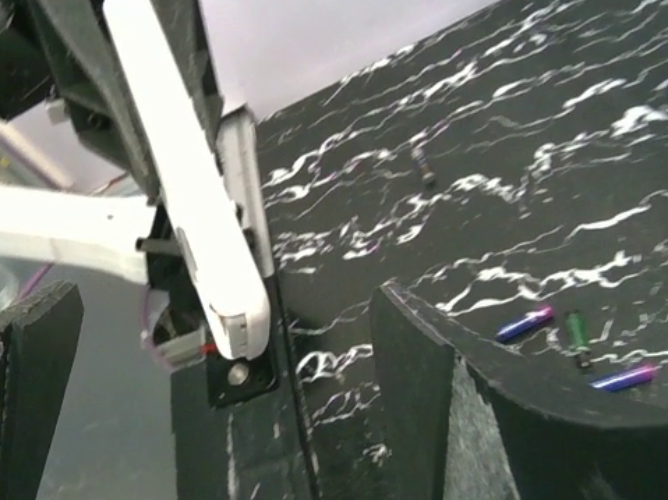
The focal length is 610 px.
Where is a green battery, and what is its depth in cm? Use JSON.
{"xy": [575, 321], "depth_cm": 44.2}
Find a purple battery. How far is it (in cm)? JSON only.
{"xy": [516, 327], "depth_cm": 46.2}
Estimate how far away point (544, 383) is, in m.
0.082
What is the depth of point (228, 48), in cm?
75.2
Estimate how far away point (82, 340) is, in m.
0.702
